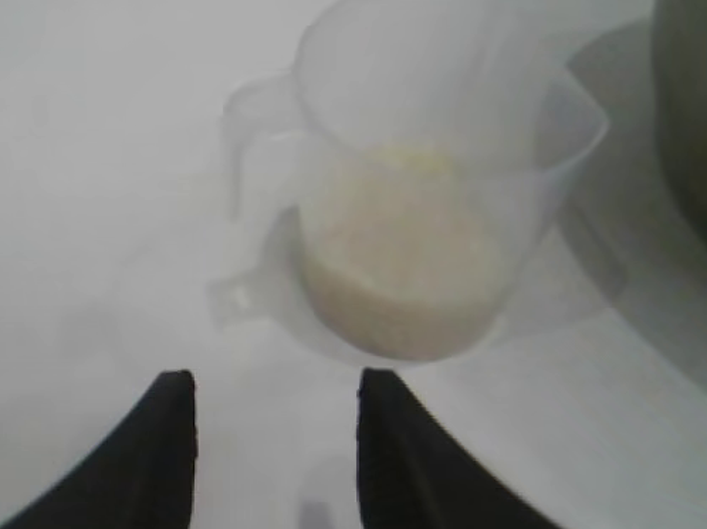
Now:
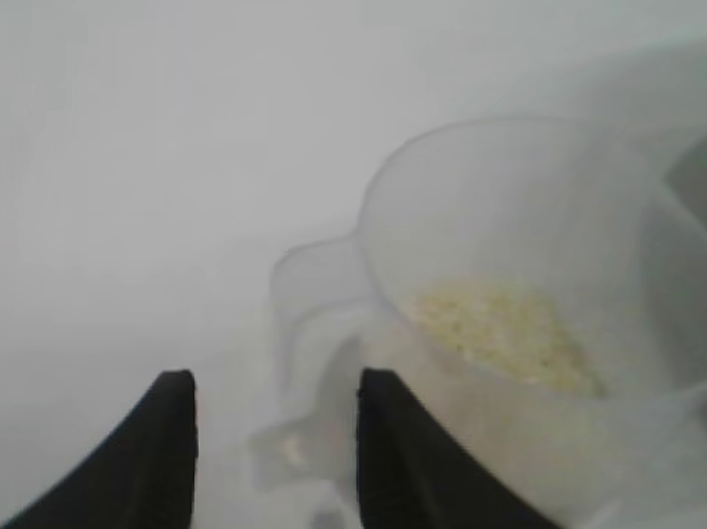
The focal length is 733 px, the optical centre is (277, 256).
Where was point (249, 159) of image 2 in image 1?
[193, 61]
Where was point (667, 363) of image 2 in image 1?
[557, 217]
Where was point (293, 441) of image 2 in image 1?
[242, 289]
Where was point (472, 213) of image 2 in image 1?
[395, 103]
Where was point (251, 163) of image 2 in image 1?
[196, 65]
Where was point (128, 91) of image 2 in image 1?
[75, 3]
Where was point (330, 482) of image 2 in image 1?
[275, 319]
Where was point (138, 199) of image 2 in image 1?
[91, 98]
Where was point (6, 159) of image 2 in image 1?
out of view
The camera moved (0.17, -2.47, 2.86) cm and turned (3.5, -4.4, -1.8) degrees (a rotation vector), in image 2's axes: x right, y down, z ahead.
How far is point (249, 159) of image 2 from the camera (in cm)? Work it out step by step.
In image 1: (193, 61)
Lens distortion: small
Without the rotation = (193, 61) rotated by (-3.5, 4.4, 1.8) degrees = (256, 108)
Disparity in y = 108 − 159 = -51 px
Pixels from centre = 108 − 256 = -148 px
Depth = (focal length × move down − pixels from centre × move ahead) / disparity = (733 × (-2.47) − (-148) × 2.86) / (-51) = (-1810.51 − (-423.28)) / (-51) = -1387.23 / (-51) = 27.2 cm
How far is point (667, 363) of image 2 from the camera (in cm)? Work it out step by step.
In image 1: (557, 217)
Lens distortion: small
Without the rotation = (557, 217) rotated by (-3.5, 4.4, 1.8) degrees = (624, 271)
Disparity in y = 271 − 363 = -92 px
Pixels from centre = 271 − 256 = 15 px
Depth = (focal length × move down − pixels from centre × move ahead) / disparity = (733 × (-2.47) − 15 × 2.86) / (-92) = (-1810.51 − 42.9) / (-92) = -1853.41 / (-92) = 20.1 cm
